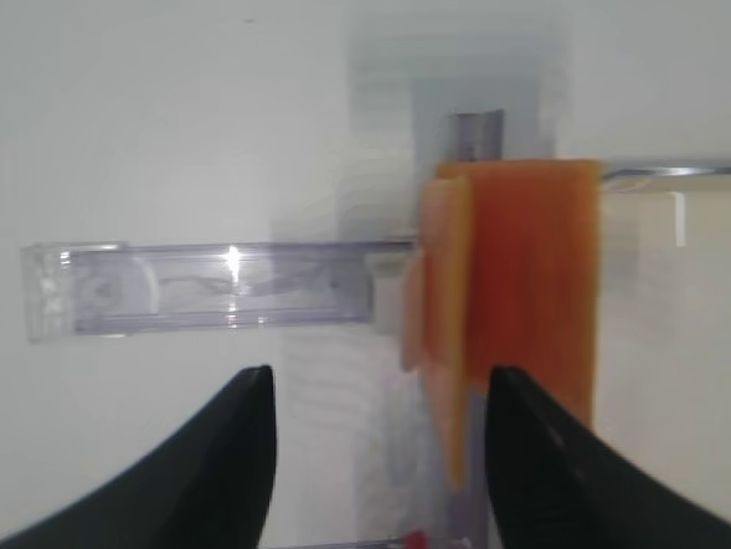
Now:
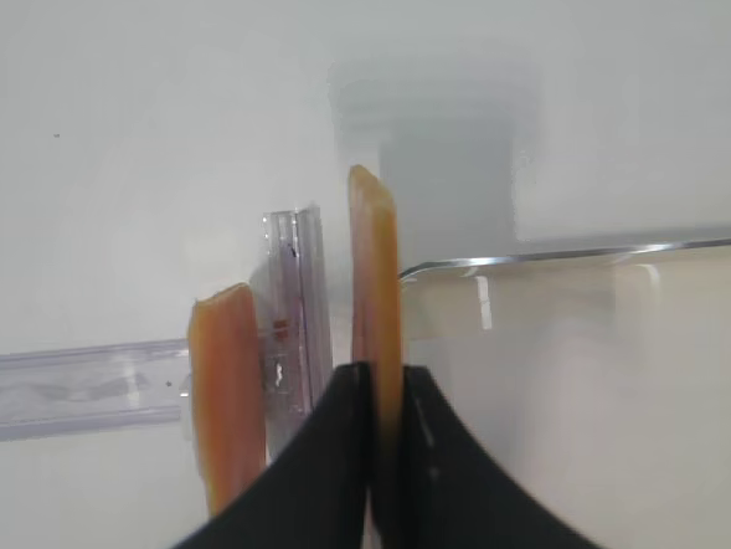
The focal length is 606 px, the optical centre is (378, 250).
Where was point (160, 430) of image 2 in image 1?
[321, 332]
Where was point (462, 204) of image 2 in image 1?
[655, 116]
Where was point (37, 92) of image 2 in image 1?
out of view
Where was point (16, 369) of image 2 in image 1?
[183, 260]
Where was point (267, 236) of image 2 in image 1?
[447, 138]
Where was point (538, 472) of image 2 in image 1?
[695, 402]
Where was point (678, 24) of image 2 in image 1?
out of view
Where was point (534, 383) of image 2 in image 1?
[703, 311]
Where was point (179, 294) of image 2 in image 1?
[351, 194]
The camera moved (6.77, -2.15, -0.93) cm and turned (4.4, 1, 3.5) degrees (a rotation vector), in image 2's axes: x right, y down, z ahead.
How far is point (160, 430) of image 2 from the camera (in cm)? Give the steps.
Match in image 1: (321, 332)
Lens distortion: small
Corrected for the turn = (321, 332) rotated by (-4.4, -1, -3.5) degrees = (316, 384)
Parallax in x = 316 − 160 = 156 px
Pixels from centre = 316 − 378 = -62 px
Depth = (focal length × move right − pixels from centre × move ahead) ÷ parallax = (606 × 6.77 − (-62) × (-0.93)) ÷ 156 = (4102.62 − 57.66) ÷ 156 = 4044.96 ÷ 156 = 25.9 cm
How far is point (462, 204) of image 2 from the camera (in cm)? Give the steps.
Match in image 1: (655, 116)
Lens distortion: small
Corrected for the turn = (655, 116) rotated by (-4.4, -1, -3.5) degrees = (631, 149)
Parallax in x = 631 − 462 = 169 px
Pixels from centre = 631 − 378 = 253 px
Depth = (focal length × move right − pixels from centre × move ahead) ÷ parallax = (606 × 6.77 − 253 × (-0.93)) ÷ 169 = (4102.62 − (-235.29)) ÷ 169 = 4337.91 ÷ 169 = 25.7 cm
